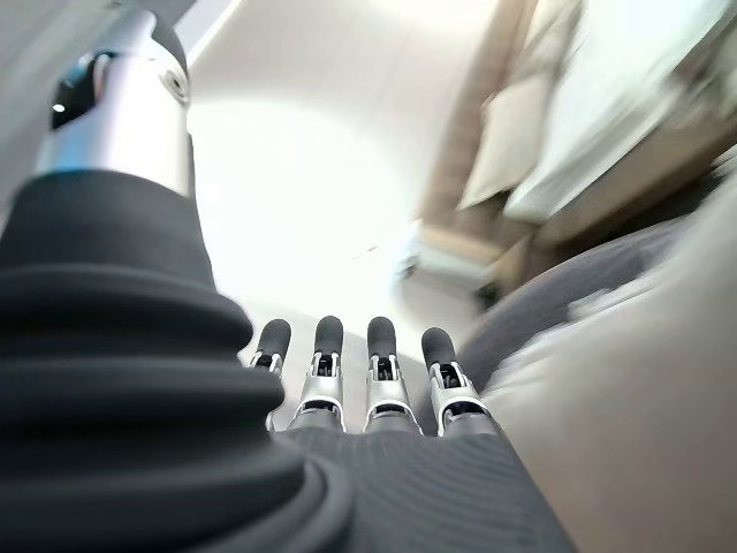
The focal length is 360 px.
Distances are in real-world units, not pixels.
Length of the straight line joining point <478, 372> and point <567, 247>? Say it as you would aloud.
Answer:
one thousand three hundred forty-eight millimetres
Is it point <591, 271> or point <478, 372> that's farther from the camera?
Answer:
point <478, 372>
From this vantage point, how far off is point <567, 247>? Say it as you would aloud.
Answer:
one thousand five hundred twenty-seven millimetres
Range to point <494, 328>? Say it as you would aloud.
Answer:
four hundred fifty millimetres
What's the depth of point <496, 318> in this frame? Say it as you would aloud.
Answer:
four hundred fifty-three millimetres
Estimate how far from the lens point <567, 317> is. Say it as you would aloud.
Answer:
three hundred seventy millimetres
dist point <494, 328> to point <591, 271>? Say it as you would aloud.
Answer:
one hundred thirty-three millimetres
